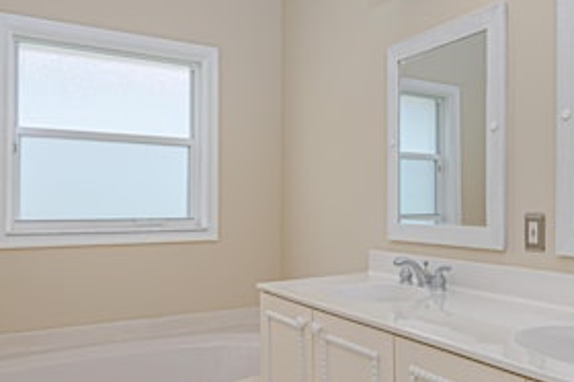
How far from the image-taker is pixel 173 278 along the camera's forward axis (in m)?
2.92

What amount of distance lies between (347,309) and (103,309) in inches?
61.8

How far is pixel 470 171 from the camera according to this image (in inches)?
72.2

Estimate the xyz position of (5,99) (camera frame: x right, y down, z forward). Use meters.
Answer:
(-1.21, -0.40, 2.59)

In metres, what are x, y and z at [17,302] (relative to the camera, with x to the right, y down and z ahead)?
(-1.17, 0.50, 2.62)

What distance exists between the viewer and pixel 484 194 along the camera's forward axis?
176 centimetres

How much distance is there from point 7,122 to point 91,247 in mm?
664

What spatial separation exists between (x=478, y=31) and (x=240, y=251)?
1.80m

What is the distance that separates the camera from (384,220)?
7.43ft

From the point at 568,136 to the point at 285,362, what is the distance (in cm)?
121

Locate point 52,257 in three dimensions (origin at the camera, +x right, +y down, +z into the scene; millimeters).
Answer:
(-1052, 305, 2684)

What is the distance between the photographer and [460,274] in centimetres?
184

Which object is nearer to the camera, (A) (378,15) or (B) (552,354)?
(B) (552,354)

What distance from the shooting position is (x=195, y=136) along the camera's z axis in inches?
120

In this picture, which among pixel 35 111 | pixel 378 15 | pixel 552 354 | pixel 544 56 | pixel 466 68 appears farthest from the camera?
pixel 35 111

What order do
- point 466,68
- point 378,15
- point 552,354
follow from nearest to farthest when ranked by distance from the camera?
point 552,354, point 466,68, point 378,15

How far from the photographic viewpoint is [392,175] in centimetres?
220

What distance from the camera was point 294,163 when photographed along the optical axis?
119 inches

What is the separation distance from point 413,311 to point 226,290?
5.37 feet

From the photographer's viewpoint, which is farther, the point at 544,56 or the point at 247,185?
the point at 247,185

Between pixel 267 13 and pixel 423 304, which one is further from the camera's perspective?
pixel 267 13

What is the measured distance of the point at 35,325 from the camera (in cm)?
265

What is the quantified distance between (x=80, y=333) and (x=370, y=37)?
191 cm
